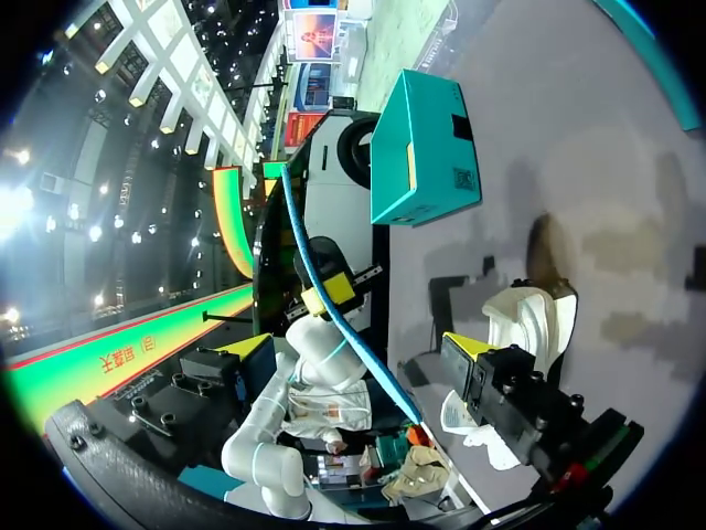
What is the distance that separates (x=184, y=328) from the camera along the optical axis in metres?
4.927

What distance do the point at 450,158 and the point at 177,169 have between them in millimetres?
7039

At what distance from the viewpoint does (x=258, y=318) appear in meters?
2.598

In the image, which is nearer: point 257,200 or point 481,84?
point 481,84

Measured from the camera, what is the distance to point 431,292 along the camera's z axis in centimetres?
61.0

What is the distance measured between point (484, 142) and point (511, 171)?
9.5 cm

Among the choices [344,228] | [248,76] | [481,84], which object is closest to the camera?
[481,84]

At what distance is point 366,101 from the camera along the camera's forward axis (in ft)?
15.585

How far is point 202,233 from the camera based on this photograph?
19.404 ft

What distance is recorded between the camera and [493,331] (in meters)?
0.244

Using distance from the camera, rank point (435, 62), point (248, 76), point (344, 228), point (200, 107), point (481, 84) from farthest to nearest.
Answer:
point (248, 76), point (200, 107), point (344, 228), point (435, 62), point (481, 84)

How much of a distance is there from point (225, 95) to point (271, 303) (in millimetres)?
7729

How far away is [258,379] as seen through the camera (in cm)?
8.9

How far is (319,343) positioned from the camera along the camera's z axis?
40.9cm

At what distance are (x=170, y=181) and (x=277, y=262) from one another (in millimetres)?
4887

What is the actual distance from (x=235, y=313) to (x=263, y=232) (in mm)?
4959

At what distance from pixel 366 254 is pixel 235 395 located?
2.670 m

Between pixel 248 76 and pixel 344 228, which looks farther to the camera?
pixel 248 76

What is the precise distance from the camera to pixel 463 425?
0.590 ft

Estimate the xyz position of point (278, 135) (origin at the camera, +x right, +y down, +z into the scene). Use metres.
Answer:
(-2.574, -3.847, 6.560)

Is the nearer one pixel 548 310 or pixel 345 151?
pixel 548 310

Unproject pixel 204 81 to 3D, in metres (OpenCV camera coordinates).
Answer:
(-4.671, -5.267, 4.452)

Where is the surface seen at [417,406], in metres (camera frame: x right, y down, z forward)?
(0.194, 0.499, 0.632)
